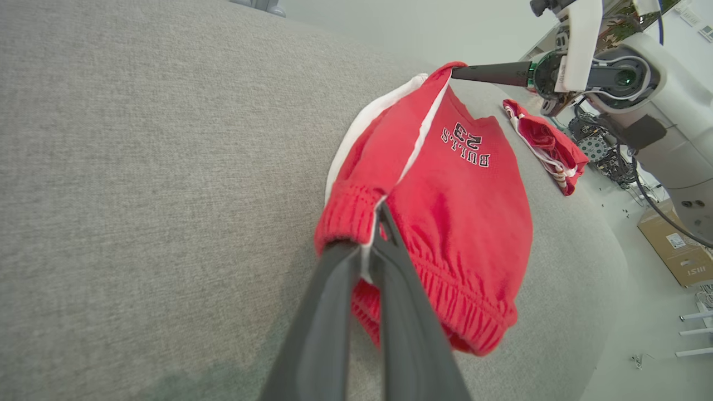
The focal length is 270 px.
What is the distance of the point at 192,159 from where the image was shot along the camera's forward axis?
149mm

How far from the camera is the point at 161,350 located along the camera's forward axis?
0.104 metres

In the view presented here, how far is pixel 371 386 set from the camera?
0.454ft

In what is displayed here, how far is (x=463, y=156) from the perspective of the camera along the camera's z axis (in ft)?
0.956

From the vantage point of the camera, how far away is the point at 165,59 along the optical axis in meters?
0.175

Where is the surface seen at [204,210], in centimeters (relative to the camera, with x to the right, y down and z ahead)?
(-7.8, 1.0, 13.8)

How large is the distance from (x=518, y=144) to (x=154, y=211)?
47.4 centimetres

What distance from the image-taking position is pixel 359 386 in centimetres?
13.5

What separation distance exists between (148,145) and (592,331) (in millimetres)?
446

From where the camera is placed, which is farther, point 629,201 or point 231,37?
point 629,201

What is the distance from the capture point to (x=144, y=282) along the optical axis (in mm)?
112

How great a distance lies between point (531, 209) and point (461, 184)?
0.145 meters

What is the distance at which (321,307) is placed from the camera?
60 mm

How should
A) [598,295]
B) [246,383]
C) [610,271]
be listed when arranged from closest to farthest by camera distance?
[246,383], [598,295], [610,271]

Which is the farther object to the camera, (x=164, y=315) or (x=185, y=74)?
(x=185, y=74)

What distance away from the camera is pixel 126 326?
0.102m

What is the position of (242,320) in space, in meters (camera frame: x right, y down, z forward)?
(-0.053, 0.060, 0.123)

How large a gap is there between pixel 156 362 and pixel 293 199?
9.9 centimetres

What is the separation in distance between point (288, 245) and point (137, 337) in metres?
0.074

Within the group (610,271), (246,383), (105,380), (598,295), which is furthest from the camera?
(610,271)

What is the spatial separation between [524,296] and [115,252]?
0.958 ft

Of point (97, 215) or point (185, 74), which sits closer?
point (97, 215)

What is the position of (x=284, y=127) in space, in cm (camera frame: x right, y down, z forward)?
(-5.2, -4.6, 19.5)
